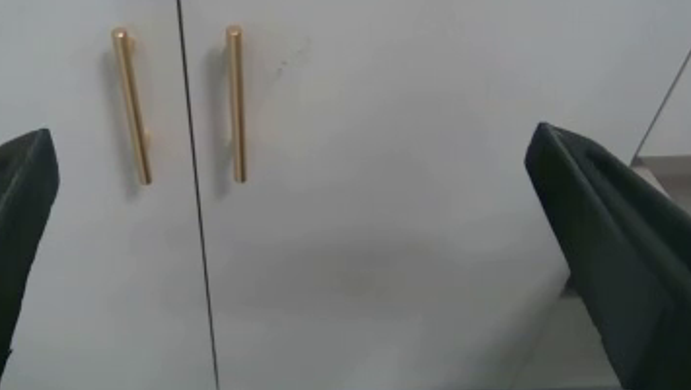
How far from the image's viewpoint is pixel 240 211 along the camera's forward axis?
1.836ft

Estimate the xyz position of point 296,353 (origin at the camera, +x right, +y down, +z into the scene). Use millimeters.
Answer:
(-59, 185, 747)

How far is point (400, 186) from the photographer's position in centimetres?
56.6

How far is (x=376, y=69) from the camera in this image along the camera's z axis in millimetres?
470

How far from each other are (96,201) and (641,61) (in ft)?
1.464

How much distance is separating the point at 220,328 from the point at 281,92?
0.325 m

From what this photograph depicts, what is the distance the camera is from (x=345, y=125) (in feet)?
1.657

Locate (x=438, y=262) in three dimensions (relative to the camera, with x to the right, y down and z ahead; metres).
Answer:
(0.089, 0.066, 0.653)

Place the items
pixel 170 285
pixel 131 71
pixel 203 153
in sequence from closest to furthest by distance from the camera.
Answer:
pixel 131 71, pixel 203 153, pixel 170 285

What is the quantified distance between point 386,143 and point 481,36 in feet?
0.370

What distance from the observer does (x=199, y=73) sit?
44.8cm

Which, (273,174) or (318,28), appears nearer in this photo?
(318,28)

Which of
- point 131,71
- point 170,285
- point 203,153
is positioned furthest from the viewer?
point 170,285

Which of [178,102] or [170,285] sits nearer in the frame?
[178,102]

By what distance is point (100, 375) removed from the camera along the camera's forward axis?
2.407 feet

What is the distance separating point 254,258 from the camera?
610 mm

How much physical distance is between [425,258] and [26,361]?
46.8 centimetres

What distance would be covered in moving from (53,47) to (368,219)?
1.012ft

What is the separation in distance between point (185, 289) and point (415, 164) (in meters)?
0.263

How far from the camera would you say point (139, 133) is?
1.536 ft

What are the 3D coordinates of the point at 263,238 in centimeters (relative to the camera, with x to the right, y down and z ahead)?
(-7.7, 4.1, 59.1)

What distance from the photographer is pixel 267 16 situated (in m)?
0.423

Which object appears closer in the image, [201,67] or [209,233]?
[201,67]
